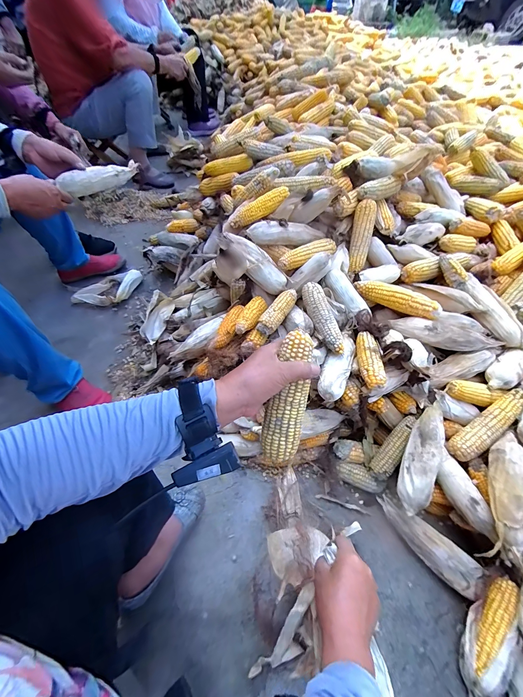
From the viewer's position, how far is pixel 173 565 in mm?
586

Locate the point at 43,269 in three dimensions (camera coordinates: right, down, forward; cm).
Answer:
(-78.2, -28.3, 104.8)

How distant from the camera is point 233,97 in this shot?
226.4 cm

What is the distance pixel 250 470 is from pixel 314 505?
0.540ft

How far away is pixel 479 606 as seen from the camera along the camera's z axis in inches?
20.71

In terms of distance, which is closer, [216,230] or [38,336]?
[38,336]

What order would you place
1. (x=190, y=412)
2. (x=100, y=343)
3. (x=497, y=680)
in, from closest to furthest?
(x=190, y=412) → (x=497, y=680) → (x=100, y=343)

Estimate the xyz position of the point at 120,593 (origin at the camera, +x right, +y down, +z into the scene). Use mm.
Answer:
(-238, 414, 493)

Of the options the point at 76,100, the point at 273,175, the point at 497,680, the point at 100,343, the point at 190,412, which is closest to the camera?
the point at 190,412

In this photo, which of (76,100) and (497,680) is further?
(76,100)

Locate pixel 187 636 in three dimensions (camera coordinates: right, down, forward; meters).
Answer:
(-0.135, 0.522, 0.529)

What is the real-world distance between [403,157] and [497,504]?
2.871ft

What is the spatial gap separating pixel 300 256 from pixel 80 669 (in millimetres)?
736

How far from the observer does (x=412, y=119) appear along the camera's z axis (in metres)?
1.421

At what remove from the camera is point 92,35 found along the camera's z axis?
1.001 meters

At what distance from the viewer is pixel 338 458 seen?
0.682 meters

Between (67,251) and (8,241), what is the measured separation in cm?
37.2

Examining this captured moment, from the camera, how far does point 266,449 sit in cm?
36.7

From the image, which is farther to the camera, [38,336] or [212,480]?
[212,480]

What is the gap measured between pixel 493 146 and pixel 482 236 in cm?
65.5

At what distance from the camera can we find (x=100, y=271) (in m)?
1.043

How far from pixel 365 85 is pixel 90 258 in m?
1.663

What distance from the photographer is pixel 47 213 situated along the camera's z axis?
610 mm
